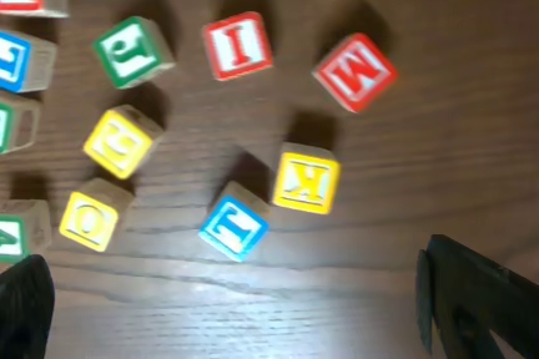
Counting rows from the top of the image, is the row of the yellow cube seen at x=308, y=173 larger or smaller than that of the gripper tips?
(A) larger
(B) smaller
(B) smaller
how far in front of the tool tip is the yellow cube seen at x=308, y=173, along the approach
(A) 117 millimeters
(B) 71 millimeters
(A) 117 millimeters
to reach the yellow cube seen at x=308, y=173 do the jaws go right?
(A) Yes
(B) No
(A) Yes
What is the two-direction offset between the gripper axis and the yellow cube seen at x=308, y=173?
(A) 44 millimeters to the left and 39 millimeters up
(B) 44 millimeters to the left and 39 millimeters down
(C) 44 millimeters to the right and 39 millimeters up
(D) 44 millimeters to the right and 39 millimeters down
(D) 44 millimeters to the right and 39 millimeters down
